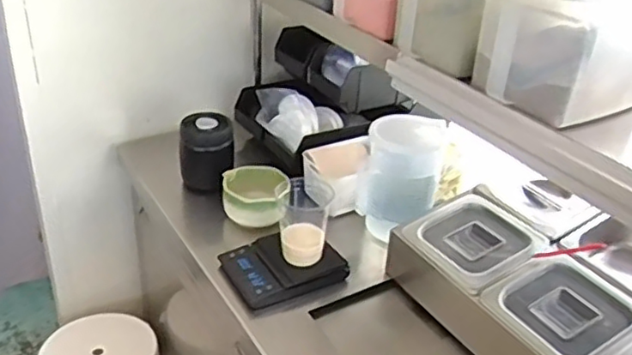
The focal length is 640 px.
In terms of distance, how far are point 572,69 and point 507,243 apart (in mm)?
312

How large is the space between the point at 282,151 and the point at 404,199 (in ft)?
0.936

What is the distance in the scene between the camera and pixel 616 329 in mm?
823

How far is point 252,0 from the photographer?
1.286 m

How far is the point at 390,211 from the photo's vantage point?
1.086 m

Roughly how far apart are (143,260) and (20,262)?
57.6cm

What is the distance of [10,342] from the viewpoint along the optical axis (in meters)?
1.884

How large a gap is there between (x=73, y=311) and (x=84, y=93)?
0.525 m

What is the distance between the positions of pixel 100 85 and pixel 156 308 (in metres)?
0.547

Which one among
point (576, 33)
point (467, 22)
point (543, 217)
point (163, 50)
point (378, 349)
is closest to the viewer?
point (576, 33)

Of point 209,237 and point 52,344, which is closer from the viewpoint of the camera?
point 209,237

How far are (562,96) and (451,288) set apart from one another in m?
0.317

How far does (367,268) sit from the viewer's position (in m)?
1.154

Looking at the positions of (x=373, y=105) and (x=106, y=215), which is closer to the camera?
(x=373, y=105)

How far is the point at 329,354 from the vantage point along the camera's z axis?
3.058 feet

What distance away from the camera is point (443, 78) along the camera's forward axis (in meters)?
0.851

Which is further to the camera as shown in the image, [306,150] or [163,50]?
[163,50]

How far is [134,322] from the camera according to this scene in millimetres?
1418

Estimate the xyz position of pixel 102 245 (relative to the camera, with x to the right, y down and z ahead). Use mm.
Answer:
(-477, 153, 1420)

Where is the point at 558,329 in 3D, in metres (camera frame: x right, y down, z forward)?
(0.323, 0.203, 0.847)

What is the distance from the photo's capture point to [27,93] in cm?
120.1

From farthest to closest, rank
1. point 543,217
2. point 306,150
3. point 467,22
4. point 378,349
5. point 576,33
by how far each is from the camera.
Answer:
point 306,150
point 543,217
point 378,349
point 467,22
point 576,33

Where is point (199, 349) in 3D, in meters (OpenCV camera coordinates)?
(-0.251, 0.371, 1.369)
